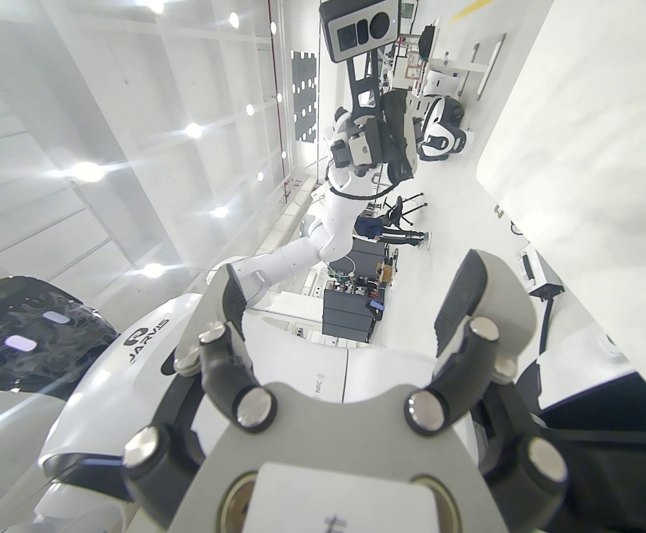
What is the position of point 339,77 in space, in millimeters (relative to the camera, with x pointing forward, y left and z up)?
(6291, 88, 4817)

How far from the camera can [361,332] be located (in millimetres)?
5672

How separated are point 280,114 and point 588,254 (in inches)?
321.54

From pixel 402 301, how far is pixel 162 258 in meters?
4.788

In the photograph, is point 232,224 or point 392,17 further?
point 232,224

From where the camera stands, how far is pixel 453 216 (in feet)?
7.601

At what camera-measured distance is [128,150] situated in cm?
370.5

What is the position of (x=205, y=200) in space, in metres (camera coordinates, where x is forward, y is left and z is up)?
(5.118, 3.137, 1.114)

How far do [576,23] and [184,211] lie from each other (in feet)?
18.912

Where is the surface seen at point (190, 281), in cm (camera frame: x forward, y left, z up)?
(525.8, 356.5, -76.2)

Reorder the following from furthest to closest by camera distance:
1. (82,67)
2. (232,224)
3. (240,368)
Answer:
(232,224) → (82,67) → (240,368)

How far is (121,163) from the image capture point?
148.19 inches

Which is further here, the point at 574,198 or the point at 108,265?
the point at 108,265

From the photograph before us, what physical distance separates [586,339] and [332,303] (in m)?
5.116

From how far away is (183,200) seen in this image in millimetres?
4673

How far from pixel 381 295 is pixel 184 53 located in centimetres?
608.2

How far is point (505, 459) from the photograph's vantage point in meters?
0.059

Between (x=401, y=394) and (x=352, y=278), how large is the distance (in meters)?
5.095

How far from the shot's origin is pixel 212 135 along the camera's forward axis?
195.27 inches

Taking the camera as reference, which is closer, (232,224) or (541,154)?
(541,154)

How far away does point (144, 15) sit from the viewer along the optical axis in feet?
11.445

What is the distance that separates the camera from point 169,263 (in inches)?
186.34

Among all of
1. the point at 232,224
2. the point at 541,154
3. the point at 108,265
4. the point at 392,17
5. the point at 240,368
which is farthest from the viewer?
the point at 232,224
